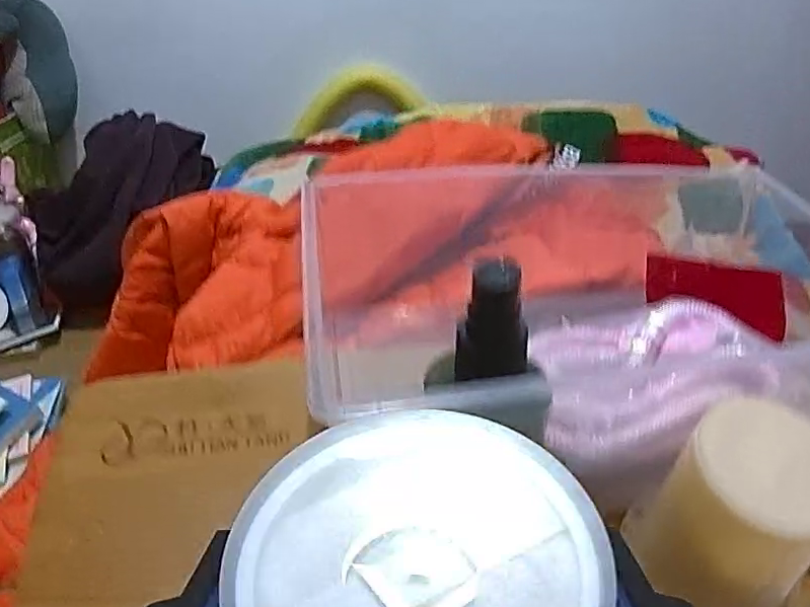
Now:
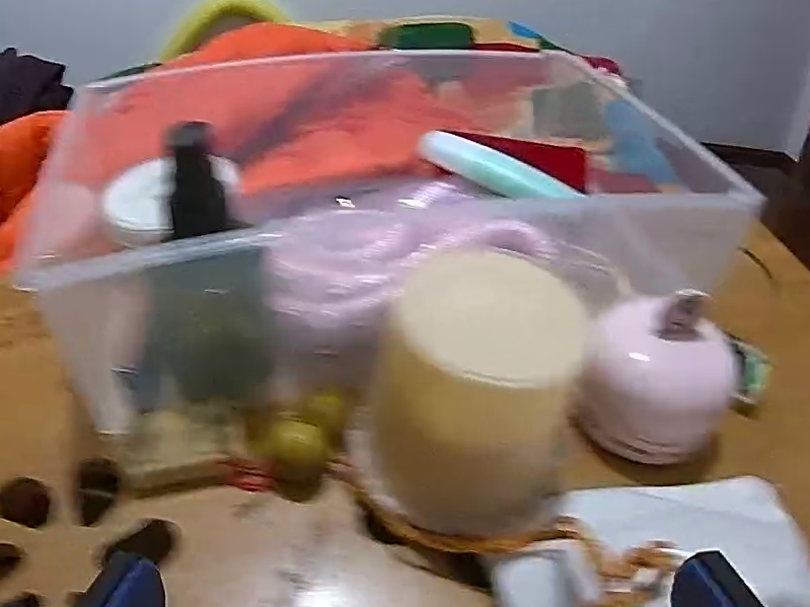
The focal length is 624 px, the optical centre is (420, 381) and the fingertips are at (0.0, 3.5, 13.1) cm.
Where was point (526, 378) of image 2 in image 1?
[808, 527]
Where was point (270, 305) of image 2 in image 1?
[545, 436]
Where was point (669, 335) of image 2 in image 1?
out of view
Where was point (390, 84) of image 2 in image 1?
[571, 189]
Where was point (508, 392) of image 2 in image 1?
[796, 540]
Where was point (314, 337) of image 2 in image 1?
[578, 466]
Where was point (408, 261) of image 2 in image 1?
[659, 394]
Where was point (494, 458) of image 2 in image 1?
[763, 591]
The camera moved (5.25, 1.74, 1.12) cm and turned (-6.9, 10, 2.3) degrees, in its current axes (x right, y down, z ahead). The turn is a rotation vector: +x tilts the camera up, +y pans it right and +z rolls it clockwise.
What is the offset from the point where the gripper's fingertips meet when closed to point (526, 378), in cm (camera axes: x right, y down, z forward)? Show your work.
Match in image 1: (808, 527)
Lens distortion: too large to triangulate
Depth by eye ≈ 14.6 cm
Right of the camera = (x − centre x) × depth ÷ focal length = (526 − 420) × 14.6 ÷ 624 = 2.5 cm
Down from the camera = (y − centre y) × depth ÷ focal length = (378 − 381) × 14.6 ÷ 624 = -0.1 cm
Offset = (right, down, depth) − fingertips = (2.5, -0.1, 14.6) − (0.0, 3.5, 13.1) = (2.5, -3.6, 1.5) cm
Between the fingers? no
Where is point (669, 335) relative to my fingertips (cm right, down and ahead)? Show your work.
Match in image 1: out of view, so can't triangulate
Depth by eye ≈ 20.0 cm
Right of the camera ≈ 8.5 cm
Down from the camera ≈ -1.6 cm
Offset = (right, down, depth) − fingertips = (8.5, -1.6, 20.0) − (0.0, 3.5, 13.1) = (8.5, -5.1, 6.9) cm
Between the fingers? no
